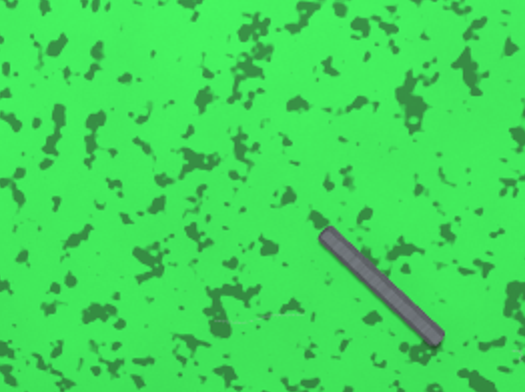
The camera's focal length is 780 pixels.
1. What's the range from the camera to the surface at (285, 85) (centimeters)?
about 18.8 centimeters
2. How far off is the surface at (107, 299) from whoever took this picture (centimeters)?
about 19.9 centimeters
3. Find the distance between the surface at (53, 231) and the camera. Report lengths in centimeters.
about 19.6 centimeters
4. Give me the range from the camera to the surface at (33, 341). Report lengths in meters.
about 0.202 meters
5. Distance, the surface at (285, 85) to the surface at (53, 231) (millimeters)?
about 70 millimeters
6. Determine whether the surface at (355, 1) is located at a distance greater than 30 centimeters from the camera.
no
